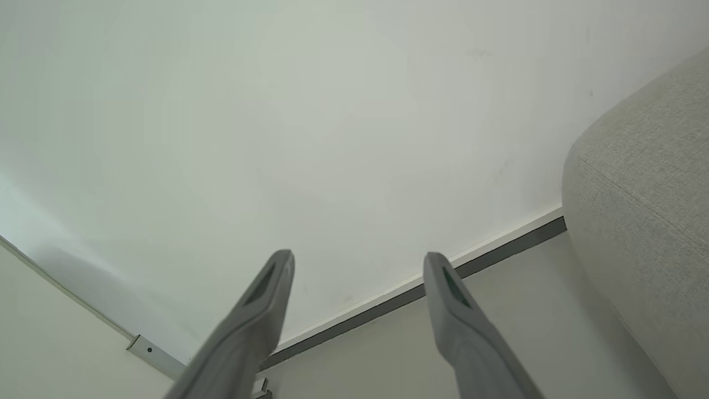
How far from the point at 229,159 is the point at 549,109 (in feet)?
2.08

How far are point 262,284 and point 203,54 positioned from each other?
65.7 centimetres

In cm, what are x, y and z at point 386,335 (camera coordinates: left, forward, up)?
(-8.0, 81.0, -34.8)

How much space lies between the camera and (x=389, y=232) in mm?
761

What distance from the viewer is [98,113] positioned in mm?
700

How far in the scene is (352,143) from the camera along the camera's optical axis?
2.223 ft

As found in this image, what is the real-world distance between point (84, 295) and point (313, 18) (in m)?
1.01

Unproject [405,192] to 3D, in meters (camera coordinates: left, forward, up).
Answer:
(-0.108, 0.713, 0.014)

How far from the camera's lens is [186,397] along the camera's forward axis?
0.193 feet

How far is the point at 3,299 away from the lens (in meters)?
0.66

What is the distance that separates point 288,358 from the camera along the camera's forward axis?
39.09 inches

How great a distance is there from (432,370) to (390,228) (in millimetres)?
319

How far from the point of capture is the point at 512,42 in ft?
1.88

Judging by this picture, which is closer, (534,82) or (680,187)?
(680,187)

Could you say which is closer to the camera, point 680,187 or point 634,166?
point 680,187

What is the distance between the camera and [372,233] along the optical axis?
2.516 feet

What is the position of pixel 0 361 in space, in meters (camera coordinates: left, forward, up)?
(0.699, 0.594, -0.314)

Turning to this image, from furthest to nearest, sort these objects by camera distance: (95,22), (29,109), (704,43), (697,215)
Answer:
(29,109), (95,22), (704,43), (697,215)

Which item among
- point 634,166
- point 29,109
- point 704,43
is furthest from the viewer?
point 29,109

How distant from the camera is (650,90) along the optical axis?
0.35 m

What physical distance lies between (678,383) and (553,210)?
1.528ft

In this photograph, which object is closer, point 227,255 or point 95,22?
point 95,22

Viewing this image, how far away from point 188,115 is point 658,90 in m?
0.74
